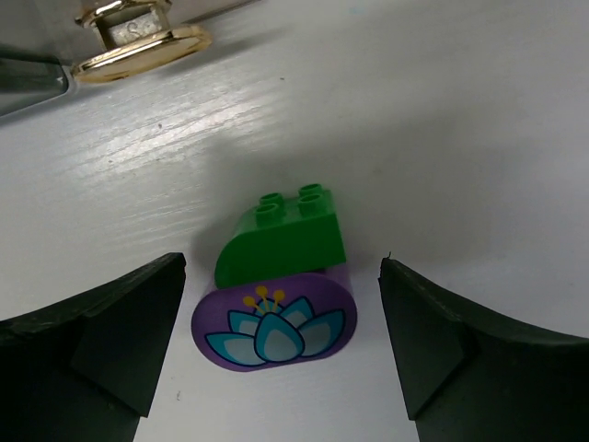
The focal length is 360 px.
TCP lateral offset to the green brick near (285, 237): Right 0.3 cm.
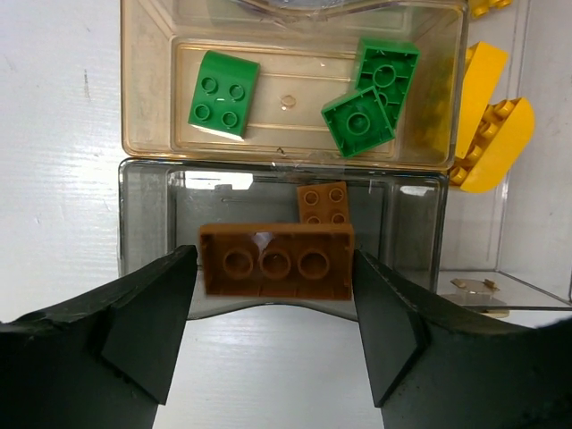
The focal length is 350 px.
TCP lateral offset to the green brick near (227, 78): Left 2.9 cm.
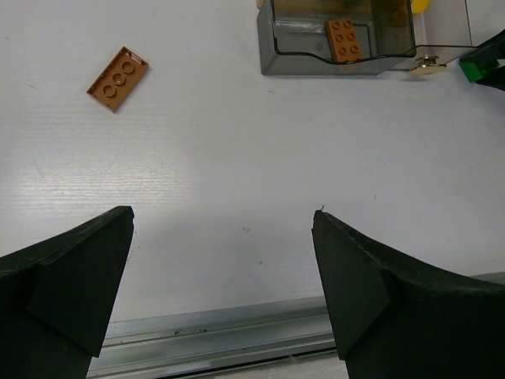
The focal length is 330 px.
TCP lateral offset to the orange-brown lego near (124, 72): Left 11.0 cm.
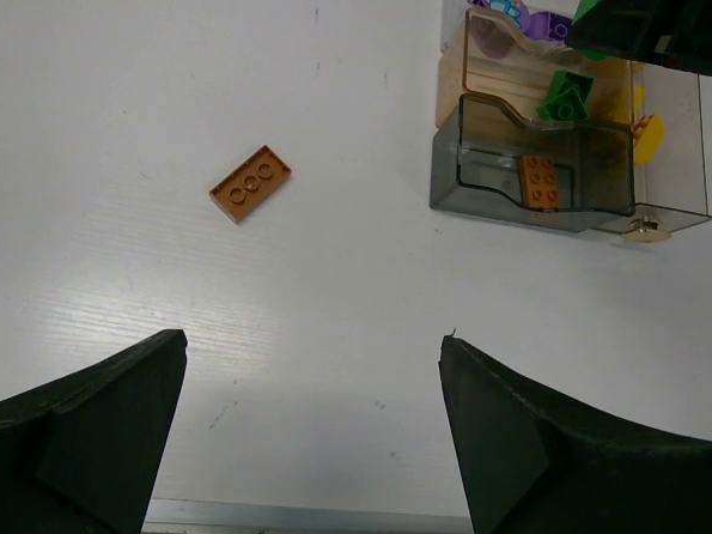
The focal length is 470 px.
TCP lateral offset to the orange-brown lego near (263, 173): Left 5.0 cm.
